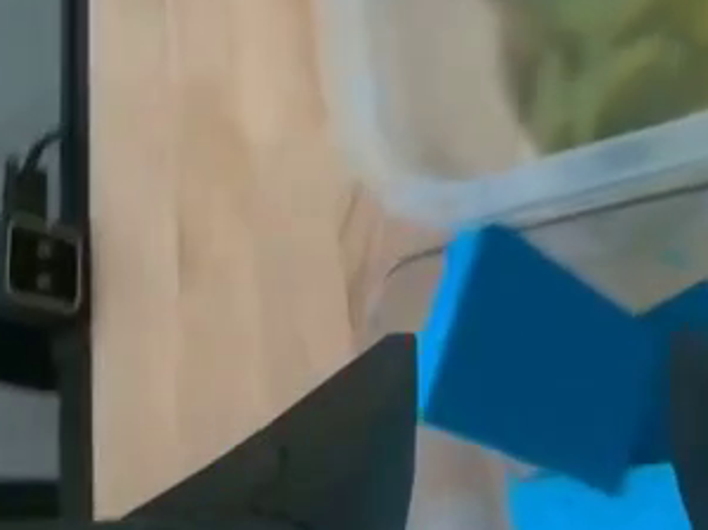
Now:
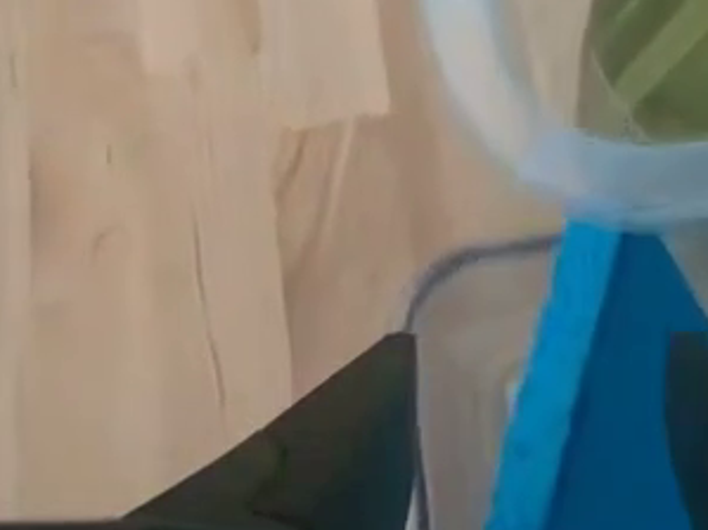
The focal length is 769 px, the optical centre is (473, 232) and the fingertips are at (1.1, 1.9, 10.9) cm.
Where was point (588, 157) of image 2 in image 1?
[443, 184]
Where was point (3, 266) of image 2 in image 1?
[163, 292]
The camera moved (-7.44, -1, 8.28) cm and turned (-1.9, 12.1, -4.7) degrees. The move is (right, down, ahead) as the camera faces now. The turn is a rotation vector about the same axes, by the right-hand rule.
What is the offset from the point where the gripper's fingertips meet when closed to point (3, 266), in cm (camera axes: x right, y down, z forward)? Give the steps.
In image 1: (163, 292)
Lens distortion: small
With the camera's turn undone = (163, 292) rotated by (1.9, -12.1, 4.7) degrees = (-49, 236)
Disparity in x = -49 − 3 = -52 px
Pixels from centre = -49 − 473 = -522 px
Depth = (focal length × move right − pixels from centre × move ahead) / disparity = (769 × (-7.44) − (-522) × 8.28) / (-52) = (-5721.36 − (-4322.16)) / (-52) = -1399.2 / (-52) = 26.9 cm
Right of the camera ≈ -16.6 cm
Down from the camera ≈ 1.2 cm
From the fingertips = (right, down, depth) − fingertips = (-16.6, 1.2, 26.9) − (1.1, 1.9, 10.9) = (-17.7, -0.7, 16.0) cm
Is that point where the fingertips would close? no
